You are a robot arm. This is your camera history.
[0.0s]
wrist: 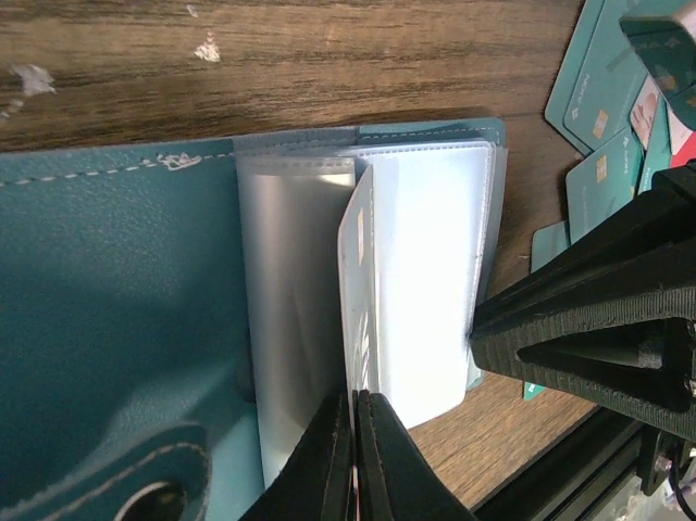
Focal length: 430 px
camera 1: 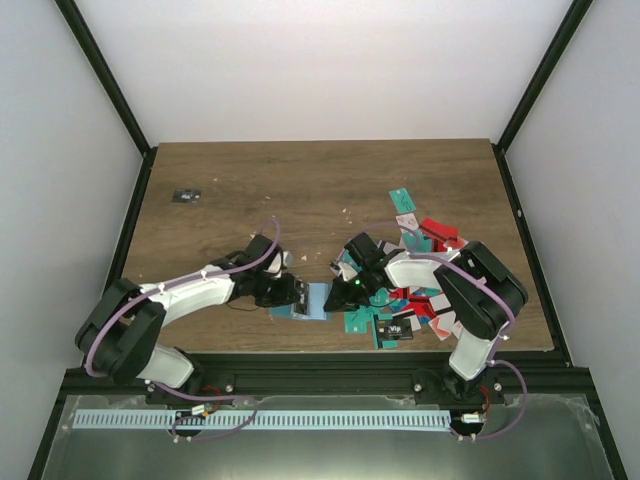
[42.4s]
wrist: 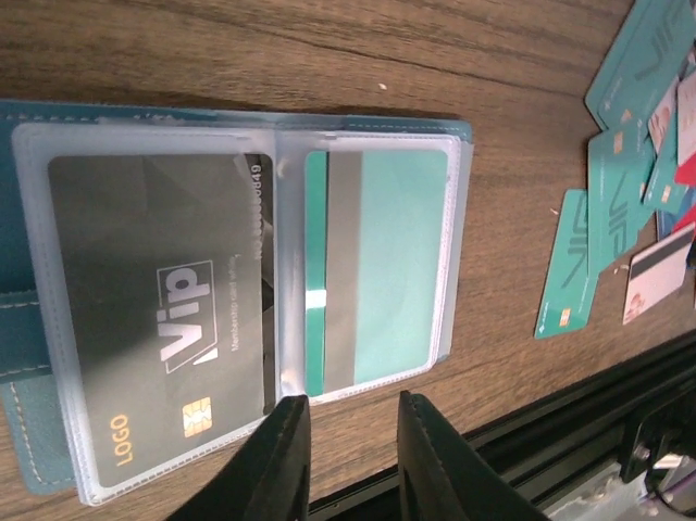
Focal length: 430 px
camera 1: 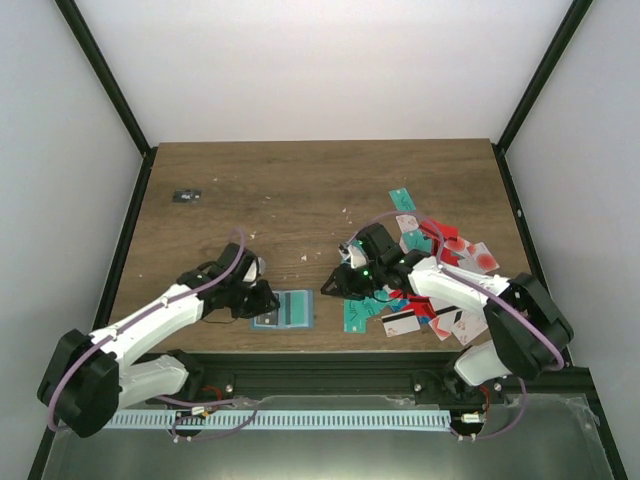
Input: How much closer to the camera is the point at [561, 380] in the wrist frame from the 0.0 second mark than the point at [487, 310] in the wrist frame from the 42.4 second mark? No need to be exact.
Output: 71mm
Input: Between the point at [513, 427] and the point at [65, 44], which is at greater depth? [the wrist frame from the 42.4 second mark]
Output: the point at [513, 427]
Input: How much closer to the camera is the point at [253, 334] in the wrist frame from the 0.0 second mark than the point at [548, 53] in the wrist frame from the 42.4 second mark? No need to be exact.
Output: 75mm
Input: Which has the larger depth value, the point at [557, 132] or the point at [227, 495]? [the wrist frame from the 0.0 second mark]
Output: the point at [557, 132]
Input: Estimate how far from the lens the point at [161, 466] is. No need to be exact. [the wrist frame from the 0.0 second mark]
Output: approx. 109mm
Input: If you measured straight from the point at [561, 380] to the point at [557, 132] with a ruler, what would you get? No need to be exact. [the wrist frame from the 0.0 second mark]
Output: approx. 97mm
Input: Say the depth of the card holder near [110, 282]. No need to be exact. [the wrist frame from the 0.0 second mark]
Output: approx. 92mm
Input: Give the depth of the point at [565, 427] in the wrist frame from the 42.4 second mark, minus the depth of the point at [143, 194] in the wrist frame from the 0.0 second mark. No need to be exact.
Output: 212mm
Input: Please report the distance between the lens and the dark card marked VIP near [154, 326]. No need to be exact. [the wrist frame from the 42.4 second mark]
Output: approx. 109mm
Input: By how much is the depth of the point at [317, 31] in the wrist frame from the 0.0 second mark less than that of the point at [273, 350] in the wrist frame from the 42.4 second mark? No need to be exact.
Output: 32mm
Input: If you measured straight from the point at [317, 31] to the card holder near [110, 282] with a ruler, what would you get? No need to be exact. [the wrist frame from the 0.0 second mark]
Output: approx. 76mm
